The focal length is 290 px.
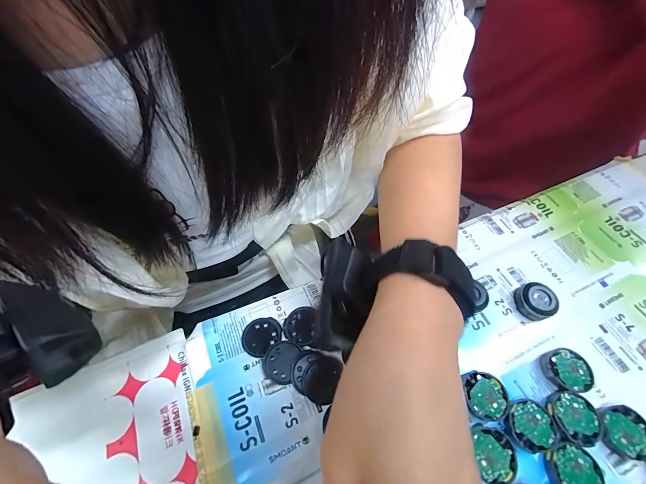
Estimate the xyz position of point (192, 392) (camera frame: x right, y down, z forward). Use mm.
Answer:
(-92, 106, 204)

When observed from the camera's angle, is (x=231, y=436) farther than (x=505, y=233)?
No

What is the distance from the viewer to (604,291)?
0.830 feet

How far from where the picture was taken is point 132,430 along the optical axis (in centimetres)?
19.1

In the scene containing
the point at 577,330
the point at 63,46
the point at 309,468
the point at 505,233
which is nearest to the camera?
the point at 63,46

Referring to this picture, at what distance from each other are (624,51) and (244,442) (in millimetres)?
504

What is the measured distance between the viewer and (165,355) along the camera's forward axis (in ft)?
0.705

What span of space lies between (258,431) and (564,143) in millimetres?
502

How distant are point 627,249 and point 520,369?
177 mm

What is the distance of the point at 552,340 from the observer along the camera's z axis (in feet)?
0.746

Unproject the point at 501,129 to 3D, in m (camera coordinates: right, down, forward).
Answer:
(0.302, -0.190, 0.490)

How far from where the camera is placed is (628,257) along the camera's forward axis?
27.3 cm

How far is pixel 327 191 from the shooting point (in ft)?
0.756

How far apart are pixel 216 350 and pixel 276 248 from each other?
9.8cm

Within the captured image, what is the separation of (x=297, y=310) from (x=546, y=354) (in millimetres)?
192

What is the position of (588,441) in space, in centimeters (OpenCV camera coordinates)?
(17.1, 12.9, 18.8)

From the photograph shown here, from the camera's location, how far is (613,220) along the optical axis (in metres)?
0.293

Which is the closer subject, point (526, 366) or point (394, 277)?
point (394, 277)

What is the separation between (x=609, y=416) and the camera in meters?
0.195

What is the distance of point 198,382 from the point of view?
206 millimetres

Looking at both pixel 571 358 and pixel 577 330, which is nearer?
pixel 571 358

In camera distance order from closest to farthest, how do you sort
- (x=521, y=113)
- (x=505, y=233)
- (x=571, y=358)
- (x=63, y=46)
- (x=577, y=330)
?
(x=63, y=46)
(x=571, y=358)
(x=577, y=330)
(x=505, y=233)
(x=521, y=113)

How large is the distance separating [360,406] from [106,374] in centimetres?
19.2
